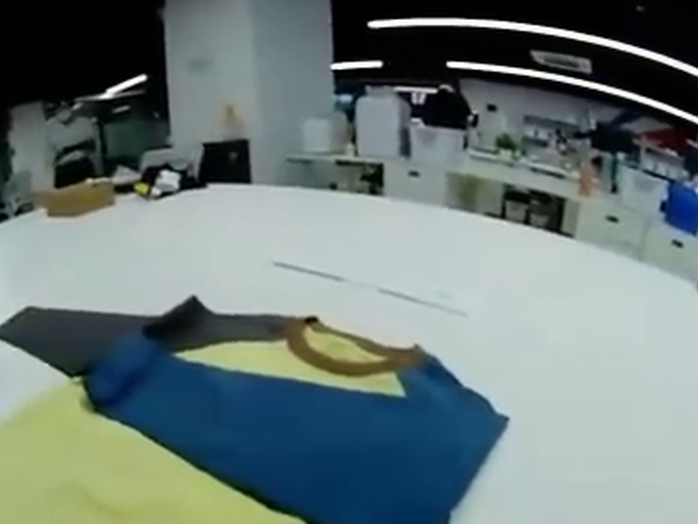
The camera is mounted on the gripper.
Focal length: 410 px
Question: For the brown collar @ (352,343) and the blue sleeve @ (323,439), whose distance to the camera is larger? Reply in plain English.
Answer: That would be the brown collar.

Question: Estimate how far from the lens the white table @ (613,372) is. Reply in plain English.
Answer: Around 36.4 centimeters.

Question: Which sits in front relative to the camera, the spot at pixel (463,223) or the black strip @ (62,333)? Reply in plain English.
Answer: The black strip @ (62,333) is nearer.

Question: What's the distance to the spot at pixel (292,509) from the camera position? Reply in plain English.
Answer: It's about 19.9 centimeters away.

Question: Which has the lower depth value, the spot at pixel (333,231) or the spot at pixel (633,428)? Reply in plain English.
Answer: The spot at pixel (633,428) is nearer.

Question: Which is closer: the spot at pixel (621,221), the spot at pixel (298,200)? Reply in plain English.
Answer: I'd say the spot at pixel (298,200).

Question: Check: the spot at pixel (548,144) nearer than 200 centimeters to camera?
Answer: no

